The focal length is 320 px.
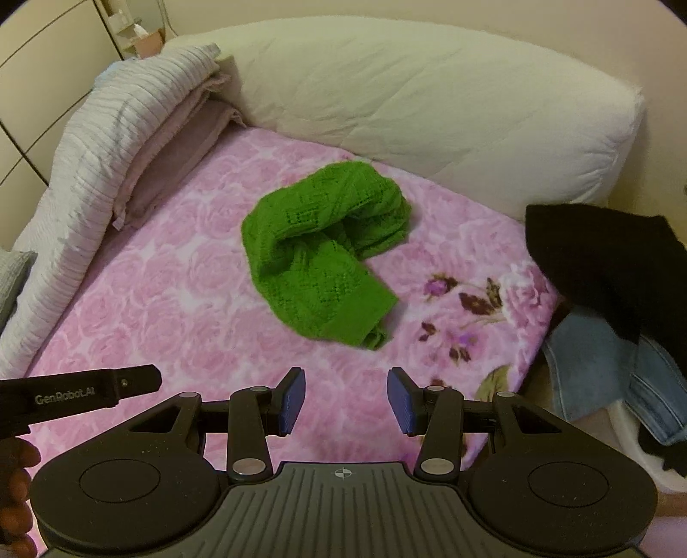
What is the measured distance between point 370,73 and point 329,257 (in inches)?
14.27

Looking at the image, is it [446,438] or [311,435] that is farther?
[311,435]

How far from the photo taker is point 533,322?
16.57 inches

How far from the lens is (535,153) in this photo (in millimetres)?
396

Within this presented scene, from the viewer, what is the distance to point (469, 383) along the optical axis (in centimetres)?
39.6

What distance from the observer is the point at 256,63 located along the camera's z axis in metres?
0.590

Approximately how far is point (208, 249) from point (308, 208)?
0.837 feet

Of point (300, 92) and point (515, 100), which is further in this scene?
point (300, 92)

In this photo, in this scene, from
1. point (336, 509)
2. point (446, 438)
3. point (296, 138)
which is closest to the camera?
point (336, 509)

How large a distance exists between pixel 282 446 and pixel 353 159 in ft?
1.800

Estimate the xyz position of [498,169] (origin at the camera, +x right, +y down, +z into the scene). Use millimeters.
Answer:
(254, -216, 453)

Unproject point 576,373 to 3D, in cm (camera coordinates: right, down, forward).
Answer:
(34.5, 10.7, 37.4)

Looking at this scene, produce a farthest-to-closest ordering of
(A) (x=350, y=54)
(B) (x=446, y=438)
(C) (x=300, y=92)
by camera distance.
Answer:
(C) (x=300, y=92) > (A) (x=350, y=54) > (B) (x=446, y=438)

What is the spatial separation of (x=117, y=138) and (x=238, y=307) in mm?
498

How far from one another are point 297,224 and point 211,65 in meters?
0.572

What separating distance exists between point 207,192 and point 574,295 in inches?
29.55

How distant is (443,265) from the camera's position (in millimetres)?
478

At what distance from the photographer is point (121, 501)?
3.9cm

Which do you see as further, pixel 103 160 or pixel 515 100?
pixel 103 160

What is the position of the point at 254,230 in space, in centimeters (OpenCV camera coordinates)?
(-14.7, -11.4, 50.1)

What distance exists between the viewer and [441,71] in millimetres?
410

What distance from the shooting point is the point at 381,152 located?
0.577 metres

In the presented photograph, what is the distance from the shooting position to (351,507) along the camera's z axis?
0.158 ft
